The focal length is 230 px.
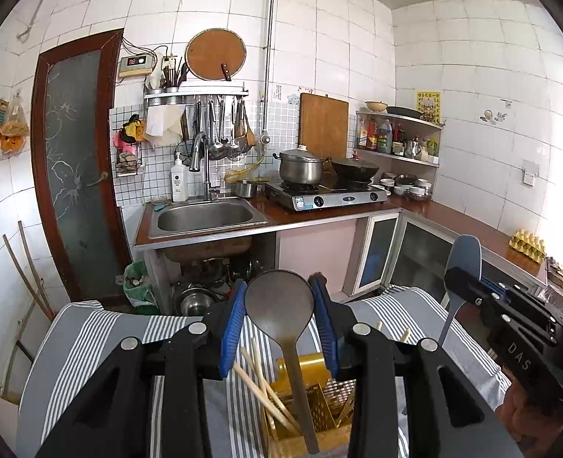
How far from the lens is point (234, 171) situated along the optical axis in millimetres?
1352

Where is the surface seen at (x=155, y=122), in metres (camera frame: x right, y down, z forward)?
(-0.627, -0.531, 0.937)

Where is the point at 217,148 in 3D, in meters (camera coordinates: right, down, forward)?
(-0.347, -0.444, 1.178)

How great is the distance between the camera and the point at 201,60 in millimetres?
1019

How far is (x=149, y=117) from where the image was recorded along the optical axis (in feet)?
2.997

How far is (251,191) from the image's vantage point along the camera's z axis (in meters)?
1.361

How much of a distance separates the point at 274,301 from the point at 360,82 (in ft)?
6.624

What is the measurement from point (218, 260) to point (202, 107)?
92.8 centimetres

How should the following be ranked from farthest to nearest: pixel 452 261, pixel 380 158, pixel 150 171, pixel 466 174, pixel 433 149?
1. pixel 380 158
2. pixel 433 149
3. pixel 466 174
4. pixel 150 171
5. pixel 452 261

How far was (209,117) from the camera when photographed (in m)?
1.133

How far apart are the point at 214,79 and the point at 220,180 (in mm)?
633

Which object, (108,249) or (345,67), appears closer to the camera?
(108,249)

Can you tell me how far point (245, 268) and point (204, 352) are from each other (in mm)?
1364

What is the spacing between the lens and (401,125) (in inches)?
63.12

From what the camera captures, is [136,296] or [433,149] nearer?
[136,296]

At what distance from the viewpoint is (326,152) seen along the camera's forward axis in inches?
63.59

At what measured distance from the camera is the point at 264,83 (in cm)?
125.1

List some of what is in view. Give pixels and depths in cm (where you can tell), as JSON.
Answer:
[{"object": "yellow caddy", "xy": [328, 438]}, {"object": "sink counter", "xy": [204, 238], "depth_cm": 85.4}]
